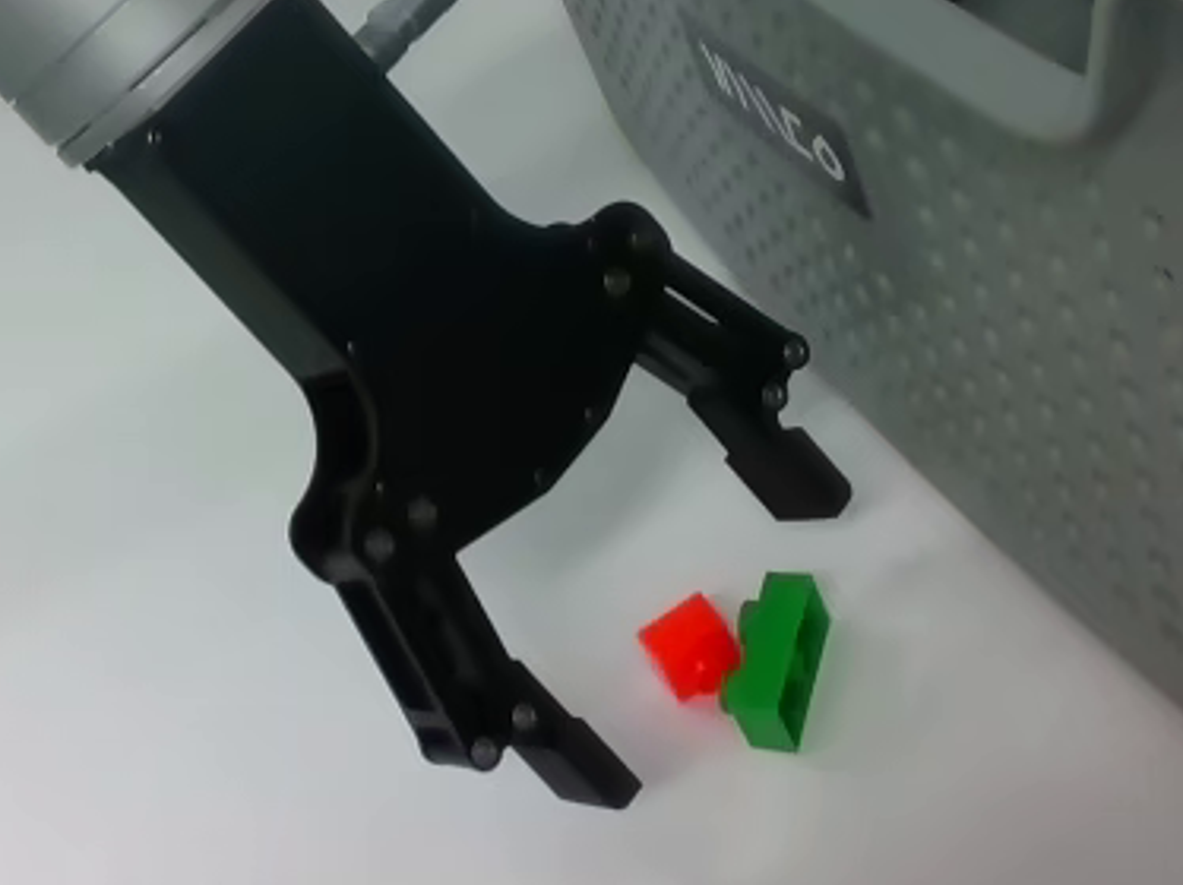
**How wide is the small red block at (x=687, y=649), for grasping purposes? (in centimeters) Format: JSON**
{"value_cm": 1.6}

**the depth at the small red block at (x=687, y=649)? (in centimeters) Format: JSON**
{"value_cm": 37.1}

